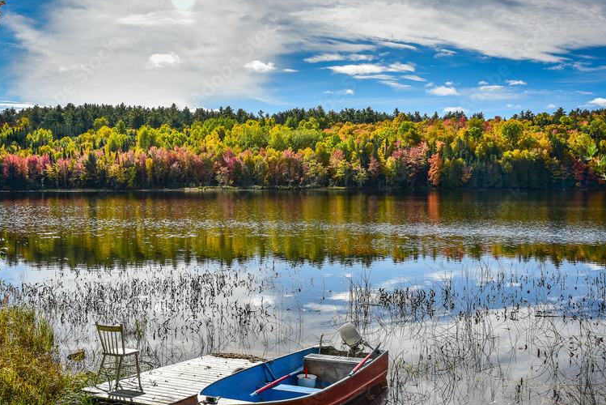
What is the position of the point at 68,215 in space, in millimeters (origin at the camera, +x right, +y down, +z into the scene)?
(-26388, 1425, 55301)

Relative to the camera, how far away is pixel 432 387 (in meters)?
12.4

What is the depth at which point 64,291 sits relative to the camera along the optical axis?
2037 centimetres

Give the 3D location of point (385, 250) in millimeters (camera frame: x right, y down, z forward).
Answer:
(5176, 3055, 31643)

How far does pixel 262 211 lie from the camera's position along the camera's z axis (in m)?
60.4

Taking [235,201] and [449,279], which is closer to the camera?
[449,279]

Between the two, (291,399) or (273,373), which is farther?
(273,373)

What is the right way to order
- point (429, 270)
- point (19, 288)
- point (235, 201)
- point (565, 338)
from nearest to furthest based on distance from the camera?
point (565, 338) < point (19, 288) < point (429, 270) < point (235, 201)

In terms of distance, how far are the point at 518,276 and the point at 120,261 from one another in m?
20.7

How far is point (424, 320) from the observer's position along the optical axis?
1762cm

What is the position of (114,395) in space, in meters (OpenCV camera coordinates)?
(-3.88, 3.97, 10.01)

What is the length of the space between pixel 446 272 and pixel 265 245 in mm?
12565

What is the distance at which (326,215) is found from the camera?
5490 centimetres

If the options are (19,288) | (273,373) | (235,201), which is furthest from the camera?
(235,201)

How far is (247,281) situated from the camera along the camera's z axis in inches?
900

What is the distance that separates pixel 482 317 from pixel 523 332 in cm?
173

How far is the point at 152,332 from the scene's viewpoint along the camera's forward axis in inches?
630

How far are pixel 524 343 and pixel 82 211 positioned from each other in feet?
184

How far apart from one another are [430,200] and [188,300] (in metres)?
65.0

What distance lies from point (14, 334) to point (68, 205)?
212 feet

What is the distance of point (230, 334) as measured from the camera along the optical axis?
52.8ft

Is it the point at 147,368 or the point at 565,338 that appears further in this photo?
the point at 565,338

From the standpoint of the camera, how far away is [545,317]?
58.4 feet
